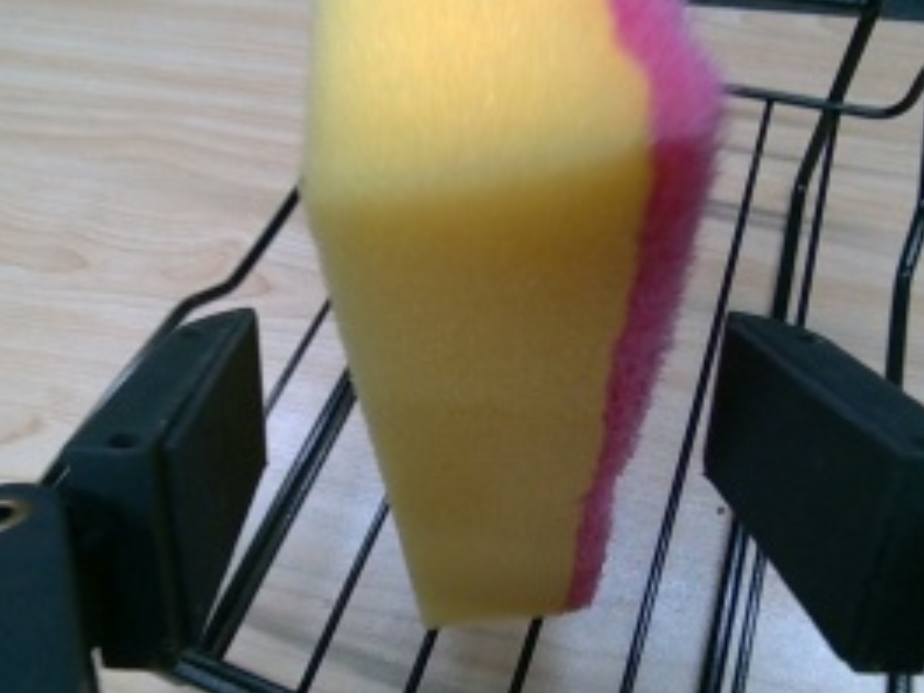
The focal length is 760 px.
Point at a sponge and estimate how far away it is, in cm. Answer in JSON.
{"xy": [516, 85], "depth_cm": 5.6}
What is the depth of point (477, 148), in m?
0.05
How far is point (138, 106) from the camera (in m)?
0.30
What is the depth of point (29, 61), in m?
0.33
